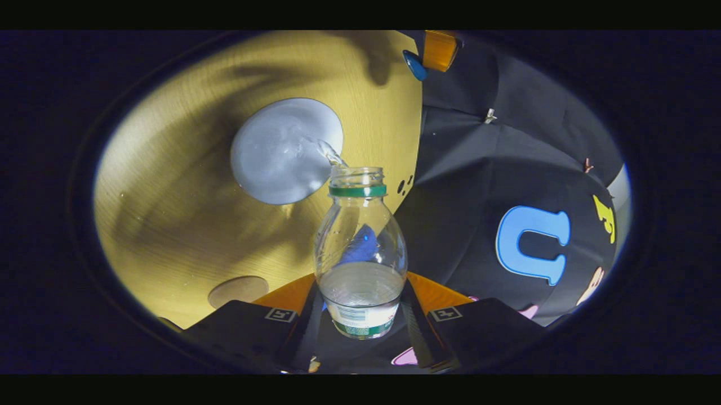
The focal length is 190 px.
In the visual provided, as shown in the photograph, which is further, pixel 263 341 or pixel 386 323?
pixel 386 323

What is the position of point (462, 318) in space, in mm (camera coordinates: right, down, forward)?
(49, 52, 65)

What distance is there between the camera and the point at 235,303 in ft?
0.241

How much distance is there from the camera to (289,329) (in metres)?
0.062

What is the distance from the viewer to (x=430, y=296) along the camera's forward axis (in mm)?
97

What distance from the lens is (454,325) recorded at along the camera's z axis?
6.0 centimetres

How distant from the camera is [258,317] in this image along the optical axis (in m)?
0.067

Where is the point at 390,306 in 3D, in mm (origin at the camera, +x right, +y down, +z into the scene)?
(22, 66, 110)

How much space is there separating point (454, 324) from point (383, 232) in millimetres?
67

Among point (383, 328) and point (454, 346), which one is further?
point (383, 328)

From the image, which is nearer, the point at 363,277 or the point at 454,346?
the point at 454,346

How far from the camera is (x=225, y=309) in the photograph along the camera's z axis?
0.065 m

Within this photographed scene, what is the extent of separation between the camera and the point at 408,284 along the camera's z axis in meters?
0.117

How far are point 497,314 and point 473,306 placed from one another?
0.052ft

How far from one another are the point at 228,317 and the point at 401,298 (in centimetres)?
10.9

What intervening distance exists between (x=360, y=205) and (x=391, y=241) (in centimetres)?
2.9

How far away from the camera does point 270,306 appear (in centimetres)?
8.4

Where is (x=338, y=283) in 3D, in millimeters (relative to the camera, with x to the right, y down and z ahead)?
(-11, 42, 102)

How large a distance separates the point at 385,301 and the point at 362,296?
0.016m

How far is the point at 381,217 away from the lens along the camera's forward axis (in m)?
0.102

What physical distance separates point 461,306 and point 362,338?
87mm
